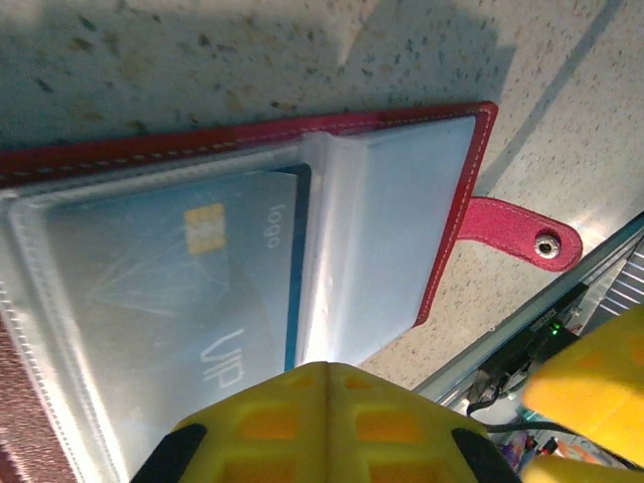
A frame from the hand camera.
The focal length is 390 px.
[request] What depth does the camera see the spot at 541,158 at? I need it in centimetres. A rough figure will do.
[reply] Approximately 20 centimetres
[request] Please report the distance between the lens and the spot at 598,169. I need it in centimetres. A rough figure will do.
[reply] Approximately 27 centimetres
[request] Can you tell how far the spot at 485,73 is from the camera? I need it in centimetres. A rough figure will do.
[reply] Approximately 13 centimetres
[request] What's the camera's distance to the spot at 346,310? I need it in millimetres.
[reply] Approximately 130 millimetres
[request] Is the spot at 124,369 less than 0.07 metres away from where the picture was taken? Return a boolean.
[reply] False
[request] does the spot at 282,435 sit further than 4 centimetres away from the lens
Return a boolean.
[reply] True
